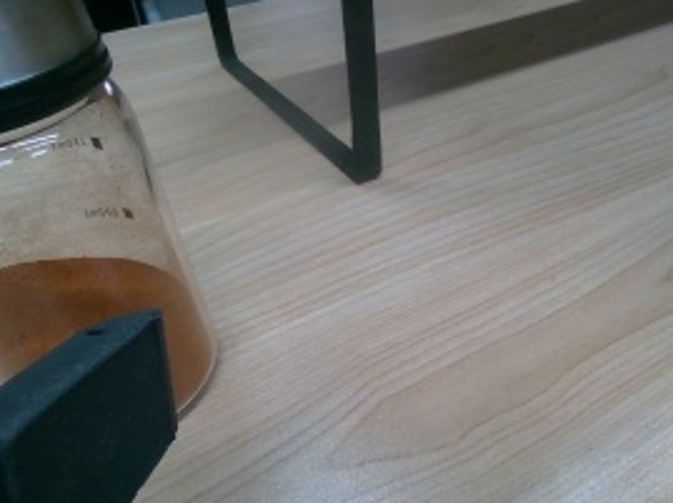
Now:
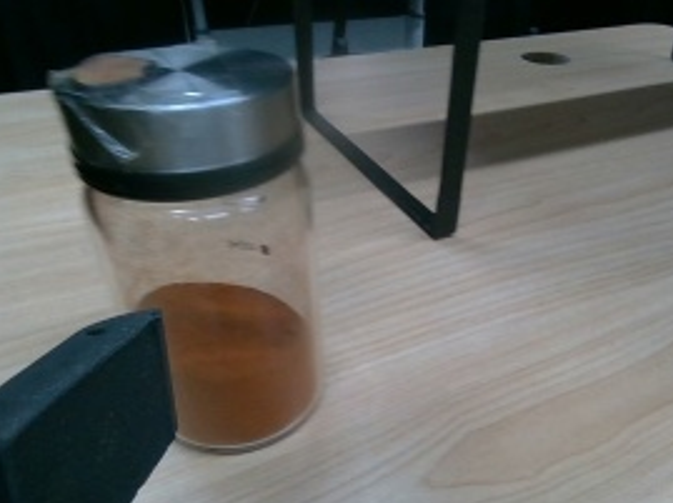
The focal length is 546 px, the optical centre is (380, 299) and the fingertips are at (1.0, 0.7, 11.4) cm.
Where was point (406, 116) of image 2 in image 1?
[337, 54]
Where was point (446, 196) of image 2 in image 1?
[362, 131]
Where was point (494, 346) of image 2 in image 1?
[417, 296]
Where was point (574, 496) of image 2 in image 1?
[501, 462]
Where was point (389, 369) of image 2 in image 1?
[295, 335]
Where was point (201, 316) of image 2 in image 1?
[54, 300]
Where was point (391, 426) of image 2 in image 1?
[294, 401]
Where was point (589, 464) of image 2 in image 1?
[520, 421]
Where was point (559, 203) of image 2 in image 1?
[500, 130]
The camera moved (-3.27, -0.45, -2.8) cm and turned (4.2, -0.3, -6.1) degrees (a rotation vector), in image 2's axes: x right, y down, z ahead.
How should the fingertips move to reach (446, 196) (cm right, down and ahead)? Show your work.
Same point in image 1: (362, 131)
Lens distortion: small
Without the rotation = (362, 131) rotated by (-4.2, 0.3, 6.1) degrees = (381, 173)
Shift in x = 381 - 446 = -65 px
Pixels from centre = 381 - 380 = 1 px
Depth = (focal length * move right - pixels from centre * move ahead) / shift = (546 * (-3.27) - 1 * (-2.8)) / (-65) = (-1785.42 - (-2.8)) / (-65) = -1782.62 / (-65) = 27.4 cm
Right of the camera = (x - centre x) * depth / focal length = (446 - 380) * 27.4 / 546 = 3.3 cm
Down from the camera = (y - centre y) * depth / focal length = (196 - 299) * 27.4 / 546 = -5.2 cm
Offset = (right, down, depth) - fingertips = (3.3, -5.2, 27.4) - (1.0, 0.7, 11.4) = (2.3, -5.9, 16.0) cm
Between the fingers? no
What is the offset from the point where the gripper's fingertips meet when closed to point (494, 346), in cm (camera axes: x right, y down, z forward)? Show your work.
Same point in image 1: (417, 296)
Lens distortion: small
Without the rotation = (417, 296) rotated by (-4.2, 0.3, 6.1) degrees = (418, 340)
Shift in x = 418 - 494 = -76 px
Pixels from centre = 418 - 380 = 38 px
Depth = (focal length * move right - pixels from centre * move ahead) / shift = (546 * (-3.27) - 38 * (-2.8)) / (-76) = (-1785.42 - (-106.4)) / (-76) = -1679.02 / (-76) = 22.1 cm
Right of the camera = (x - centre x) * depth / focal length = (494 - 380) * 22.1 / 546 = 4.6 cm
Down from the camera = (y - centre y) * depth / focal length = (346 - 299) * 22.1 / 546 = 1.9 cm
Offset = (right, down, depth) - fingertips = (4.6, 1.9, 22.1) - (1.0, 0.7, 11.4) = (3.6, 1.2, 10.7) cm
Between the fingers? no
